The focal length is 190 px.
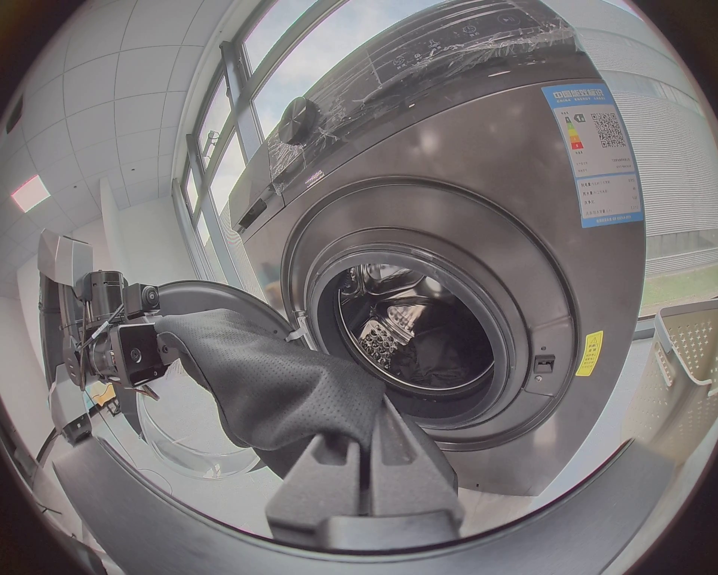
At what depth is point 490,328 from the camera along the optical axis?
170mm

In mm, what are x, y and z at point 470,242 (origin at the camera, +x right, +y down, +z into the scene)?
(99, -40, 159)

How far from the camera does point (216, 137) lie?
1.441 m

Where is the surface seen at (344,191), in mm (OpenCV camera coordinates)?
(-17, -105, 201)

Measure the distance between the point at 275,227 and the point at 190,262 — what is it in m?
3.906

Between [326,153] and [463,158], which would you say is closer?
[463,158]

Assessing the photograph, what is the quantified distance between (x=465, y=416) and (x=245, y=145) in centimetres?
175.4

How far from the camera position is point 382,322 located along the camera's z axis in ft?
2.117

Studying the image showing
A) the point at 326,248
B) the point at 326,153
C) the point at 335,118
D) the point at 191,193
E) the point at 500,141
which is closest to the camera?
the point at 500,141

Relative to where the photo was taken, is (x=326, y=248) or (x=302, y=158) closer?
(x=302, y=158)

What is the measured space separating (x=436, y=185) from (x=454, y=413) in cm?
32.0

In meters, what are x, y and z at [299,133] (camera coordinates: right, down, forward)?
(-0.068, -0.172, 0.177)

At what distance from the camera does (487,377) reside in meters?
0.257

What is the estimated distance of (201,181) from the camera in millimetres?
2031

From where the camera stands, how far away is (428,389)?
0.357m

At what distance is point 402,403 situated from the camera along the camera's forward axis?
0.349 metres

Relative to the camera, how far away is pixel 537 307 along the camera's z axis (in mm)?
140

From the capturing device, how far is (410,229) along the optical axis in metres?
0.189

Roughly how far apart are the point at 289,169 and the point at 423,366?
45.7 cm

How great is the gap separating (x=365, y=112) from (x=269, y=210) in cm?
21.1

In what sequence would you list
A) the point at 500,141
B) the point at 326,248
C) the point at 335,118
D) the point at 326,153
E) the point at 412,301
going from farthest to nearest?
the point at 412,301 > the point at 326,248 > the point at 326,153 > the point at 335,118 > the point at 500,141

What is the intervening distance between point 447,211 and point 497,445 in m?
0.349

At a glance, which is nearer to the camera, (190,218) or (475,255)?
(475,255)
